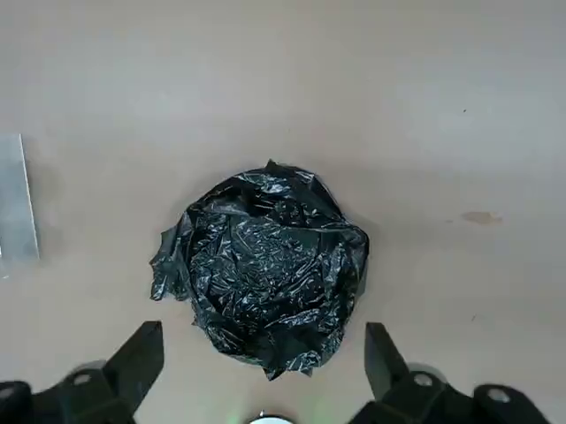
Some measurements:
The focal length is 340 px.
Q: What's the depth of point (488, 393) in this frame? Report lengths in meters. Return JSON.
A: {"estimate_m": 0.090}
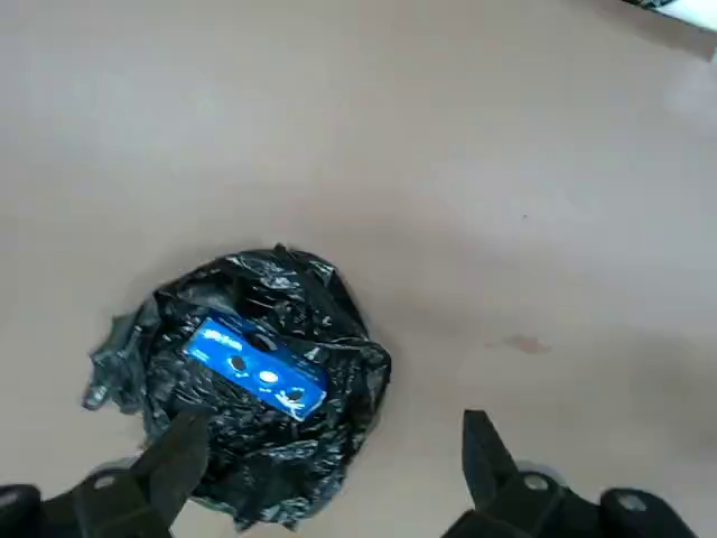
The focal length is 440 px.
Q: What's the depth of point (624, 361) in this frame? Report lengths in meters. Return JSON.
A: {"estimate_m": 0.686}
